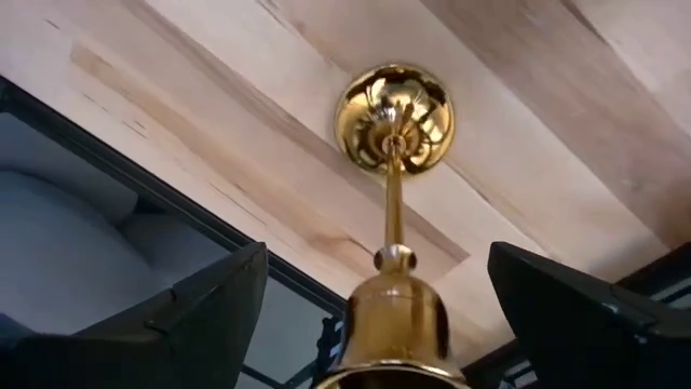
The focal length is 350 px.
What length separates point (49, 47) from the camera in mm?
196

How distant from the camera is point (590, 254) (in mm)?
229

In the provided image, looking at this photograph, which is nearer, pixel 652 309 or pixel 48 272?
pixel 652 309

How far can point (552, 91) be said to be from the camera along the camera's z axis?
18.2cm

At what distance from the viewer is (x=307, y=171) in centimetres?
22.1

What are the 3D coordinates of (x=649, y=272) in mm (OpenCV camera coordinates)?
(194, 51, 227)

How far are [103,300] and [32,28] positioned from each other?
37.2 centimetres

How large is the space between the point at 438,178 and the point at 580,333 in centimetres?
14.8

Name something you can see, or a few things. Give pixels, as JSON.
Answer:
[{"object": "candlestick", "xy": [393, 216]}]

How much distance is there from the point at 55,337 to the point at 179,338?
24mm

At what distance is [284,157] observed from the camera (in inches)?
8.57

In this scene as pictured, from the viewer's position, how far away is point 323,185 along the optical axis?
0.738 feet

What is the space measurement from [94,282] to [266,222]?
0.347 metres

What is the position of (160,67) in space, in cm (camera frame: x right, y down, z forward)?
(-10.9, -7.2, 19.6)

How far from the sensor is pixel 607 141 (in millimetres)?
192

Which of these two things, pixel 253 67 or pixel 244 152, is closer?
pixel 253 67

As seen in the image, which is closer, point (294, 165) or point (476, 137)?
point (476, 137)

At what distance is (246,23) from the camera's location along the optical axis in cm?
18.0
